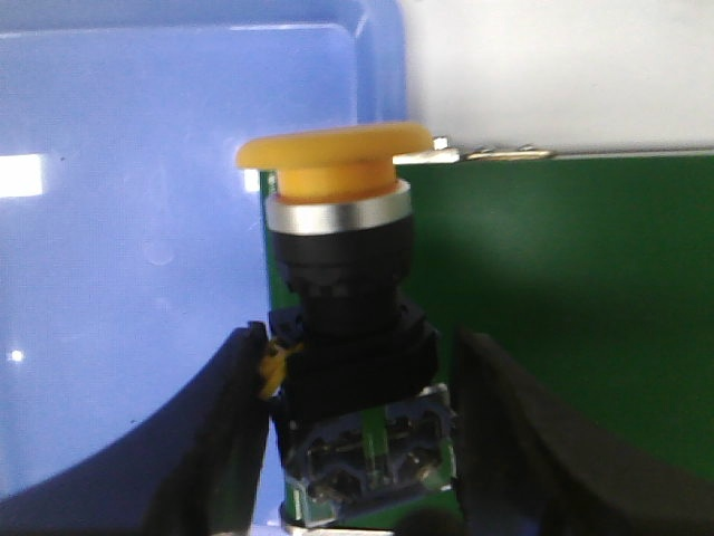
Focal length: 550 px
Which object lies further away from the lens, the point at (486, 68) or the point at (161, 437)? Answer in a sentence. My answer is the point at (486, 68).
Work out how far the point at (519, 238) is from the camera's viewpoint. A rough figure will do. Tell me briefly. Maybe 20 cm.
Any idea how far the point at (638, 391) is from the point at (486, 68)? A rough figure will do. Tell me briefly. Around 15 cm, point to point.
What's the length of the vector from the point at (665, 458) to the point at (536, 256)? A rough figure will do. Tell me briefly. Roughly 9 cm in a straight line.
